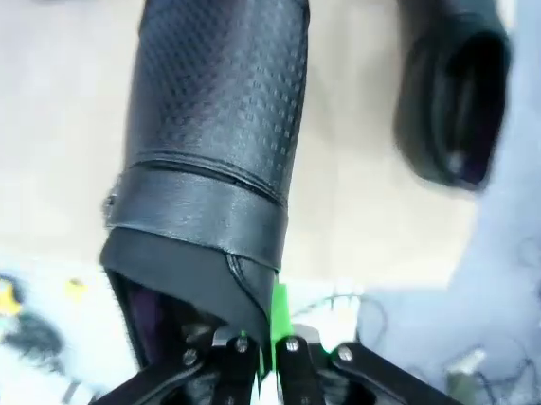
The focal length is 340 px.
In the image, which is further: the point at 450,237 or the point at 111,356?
the point at 111,356

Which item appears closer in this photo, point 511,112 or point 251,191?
point 251,191

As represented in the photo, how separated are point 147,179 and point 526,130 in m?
1.512

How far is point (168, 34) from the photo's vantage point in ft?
0.370

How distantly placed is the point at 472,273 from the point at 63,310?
1.668 metres

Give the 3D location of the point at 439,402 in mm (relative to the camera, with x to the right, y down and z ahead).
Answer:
(47, 54, 75)

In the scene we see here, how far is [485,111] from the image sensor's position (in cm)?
20.0

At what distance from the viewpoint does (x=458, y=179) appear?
7.78 inches

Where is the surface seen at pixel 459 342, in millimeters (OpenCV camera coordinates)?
(1121, 820, 1705)

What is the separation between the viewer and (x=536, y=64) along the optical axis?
0.981 metres

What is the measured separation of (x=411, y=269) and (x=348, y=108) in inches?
7.80

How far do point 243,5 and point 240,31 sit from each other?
12 mm

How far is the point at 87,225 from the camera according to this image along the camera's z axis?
36.1 cm

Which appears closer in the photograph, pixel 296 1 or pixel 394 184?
pixel 296 1

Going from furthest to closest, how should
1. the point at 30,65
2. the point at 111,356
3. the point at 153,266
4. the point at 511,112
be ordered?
the point at 511,112 > the point at 111,356 > the point at 30,65 > the point at 153,266

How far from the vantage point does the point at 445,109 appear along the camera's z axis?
19.3 cm

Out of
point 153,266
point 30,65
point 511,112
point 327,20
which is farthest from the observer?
point 511,112

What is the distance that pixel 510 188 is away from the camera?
123.4cm

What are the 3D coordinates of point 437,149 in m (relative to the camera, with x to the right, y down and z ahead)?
(0.107, -0.034, 0.201)

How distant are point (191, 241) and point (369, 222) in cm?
26.3

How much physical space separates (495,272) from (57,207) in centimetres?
179.8

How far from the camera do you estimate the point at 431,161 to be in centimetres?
20.9

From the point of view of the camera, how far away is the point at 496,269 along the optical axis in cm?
143.7
